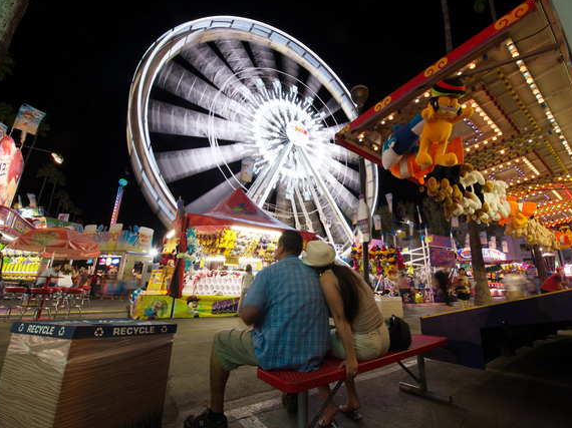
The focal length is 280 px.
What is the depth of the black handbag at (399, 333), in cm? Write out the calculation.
Edges: (394, 314), (396, 351)
Actual size: about 24.7 cm
Size in pixels = sqrt((396 - 394)^2 + (351 - 314)^2) = 37 px
Distance = focal length * actual size / size in pixels = 280 * 24.7 / 37 = 186.9 cm
